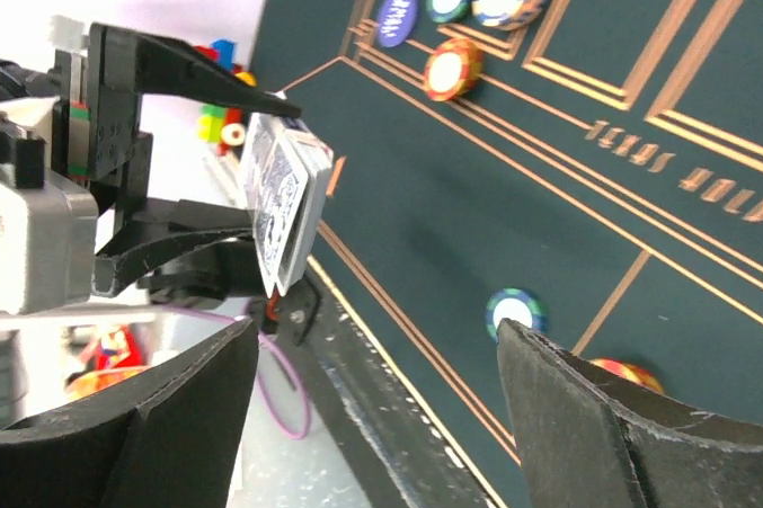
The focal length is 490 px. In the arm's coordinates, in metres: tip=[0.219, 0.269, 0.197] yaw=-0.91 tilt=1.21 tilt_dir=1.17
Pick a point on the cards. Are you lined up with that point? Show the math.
Cards: at (281, 205)
Spot straight below the gripper: (644, 346)
Error right in the image ≈ -0.084 m
Error up in the image ≈ 0.066 m
Image right, in the arm's axes = (cos(yaw), sin(yaw)) = (cos(-0.91), sin(-0.91)) = (0.614, -0.790)
Image up, in the arm's axes = (-sin(yaw), cos(yaw)) = (0.790, 0.614)
Move = error right × image right + error up × image up = -0.084 × (0.614, -0.790) + 0.066 × (0.790, 0.614) = (0.001, 0.107) m
Target = tip + move = (0.219, 0.269) + (0.001, 0.107) = (0.220, 0.376) m
Distance to move = √(0.001² + 0.107²) = 0.107 m
Lined up (within 0.02 m)? 0.107 ≥ 0.02, so no
